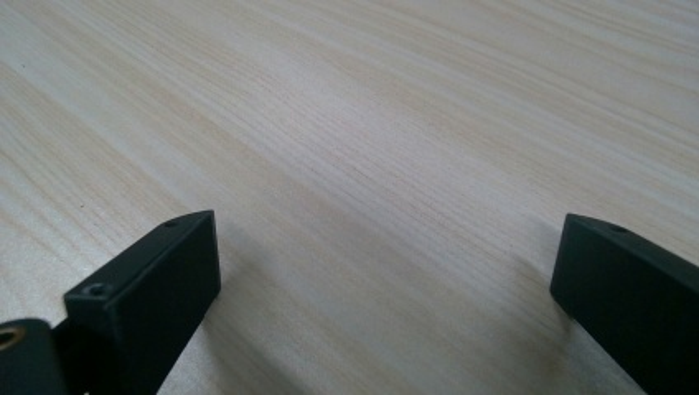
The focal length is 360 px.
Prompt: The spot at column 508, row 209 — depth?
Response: 10.9 cm.

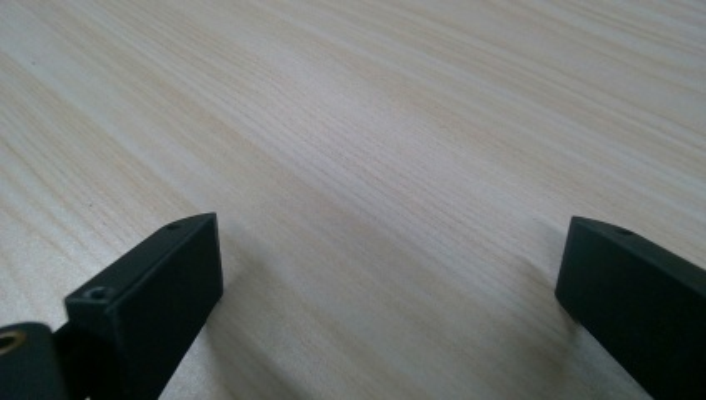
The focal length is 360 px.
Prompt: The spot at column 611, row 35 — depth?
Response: 14.5 cm.

